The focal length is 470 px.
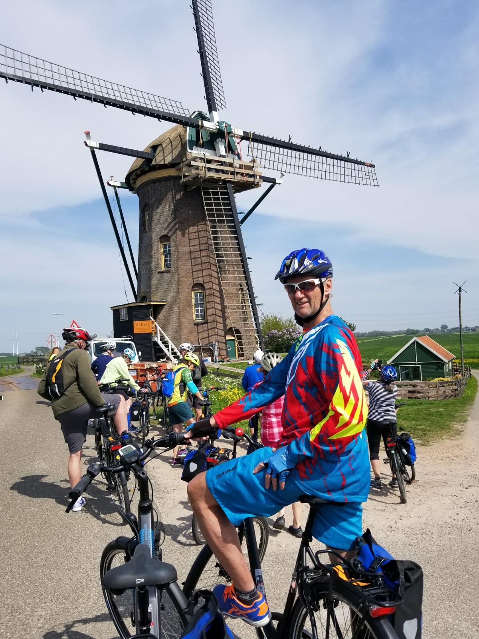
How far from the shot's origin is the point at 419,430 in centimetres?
1262

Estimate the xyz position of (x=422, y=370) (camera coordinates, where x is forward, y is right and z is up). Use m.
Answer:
(33.81, 13.24, -3.65)

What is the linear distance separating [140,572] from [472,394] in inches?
975

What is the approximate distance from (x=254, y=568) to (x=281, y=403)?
106 inches

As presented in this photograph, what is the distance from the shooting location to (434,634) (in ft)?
10.8

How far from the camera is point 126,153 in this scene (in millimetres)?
25000

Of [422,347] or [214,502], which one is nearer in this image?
[214,502]

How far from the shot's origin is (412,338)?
115ft

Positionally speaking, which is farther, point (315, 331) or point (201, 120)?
point (201, 120)

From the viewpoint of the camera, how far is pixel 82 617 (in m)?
3.60

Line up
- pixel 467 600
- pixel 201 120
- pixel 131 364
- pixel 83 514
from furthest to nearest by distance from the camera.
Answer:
1. pixel 201 120
2. pixel 131 364
3. pixel 83 514
4. pixel 467 600

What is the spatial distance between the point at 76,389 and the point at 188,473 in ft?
11.9

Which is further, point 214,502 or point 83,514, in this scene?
point 83,514

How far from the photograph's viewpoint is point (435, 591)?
3922mm

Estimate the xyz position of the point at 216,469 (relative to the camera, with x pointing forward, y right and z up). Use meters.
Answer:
(2.37, -0.12, -0.76)

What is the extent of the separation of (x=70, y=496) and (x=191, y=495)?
25.7 inches

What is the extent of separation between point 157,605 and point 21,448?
8273mm

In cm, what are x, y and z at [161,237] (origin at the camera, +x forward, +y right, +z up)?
(2703, -453, 474)

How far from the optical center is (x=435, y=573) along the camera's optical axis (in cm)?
425

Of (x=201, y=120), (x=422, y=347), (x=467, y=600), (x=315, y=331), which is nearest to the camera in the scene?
(x=315, y=331)

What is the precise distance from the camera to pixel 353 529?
91.5 inches

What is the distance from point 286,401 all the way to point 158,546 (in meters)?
1.27

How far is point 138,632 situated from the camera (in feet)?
8.09
